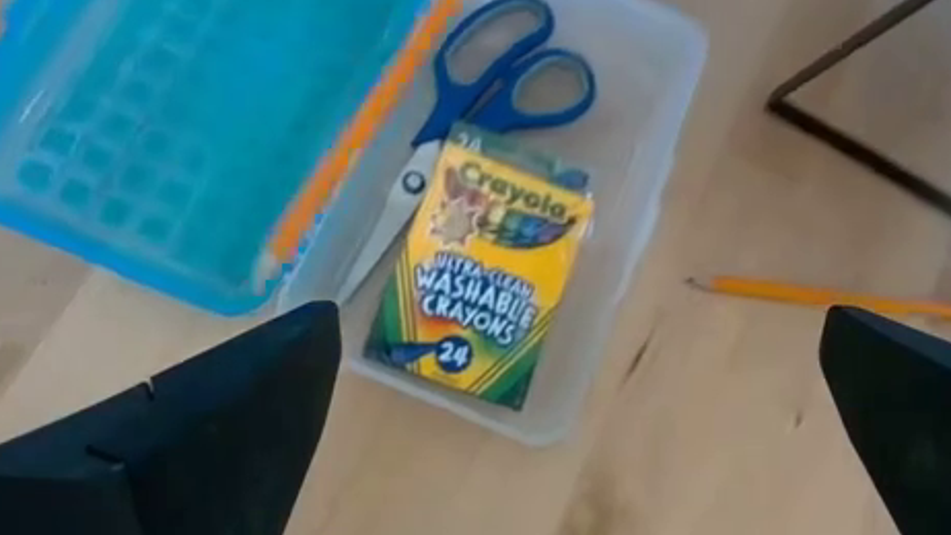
- I'm trying to tell which is farther from the camera, the blue-handled scissors or the yellow-green crayon box.
Options: the blue-handled scissors | the yellow-green crayon box
- the blue-handled scissors
- Along the viewing direction, how far away is the pencil @ x=725, y=284?
Options: 234 millimeters | 343 millimeters
- 343 millimeters
- Width across the yellow-green crayon box, please.
Options: 36 millimeters | 72 millimeters | 19 millimeters | 9 millimeters
- 72 millimeters
- Quick question, how long is the yellow-green crayon box?
Options: 236 millimeters | 118 millimeters
- 118 millimeters
